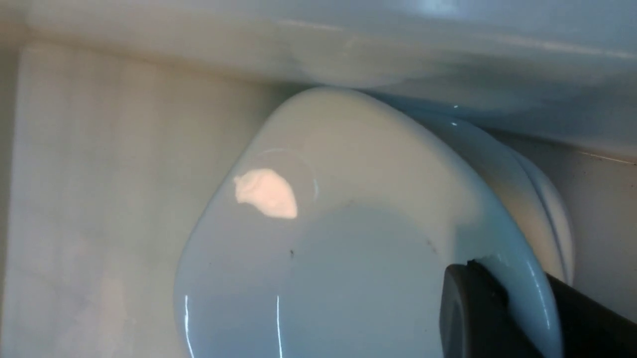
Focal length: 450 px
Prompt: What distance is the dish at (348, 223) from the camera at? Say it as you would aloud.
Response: six inches

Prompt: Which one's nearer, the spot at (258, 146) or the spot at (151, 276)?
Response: the spot at (258, 146)

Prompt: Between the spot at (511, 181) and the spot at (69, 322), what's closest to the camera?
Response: the spot at (511, 181)

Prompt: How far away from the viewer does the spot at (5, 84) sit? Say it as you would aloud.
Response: twelve inches

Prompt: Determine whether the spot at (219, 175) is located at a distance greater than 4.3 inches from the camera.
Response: yes

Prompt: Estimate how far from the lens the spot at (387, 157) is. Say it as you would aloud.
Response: six inches

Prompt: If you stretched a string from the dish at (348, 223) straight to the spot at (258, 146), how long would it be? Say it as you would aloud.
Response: two inches

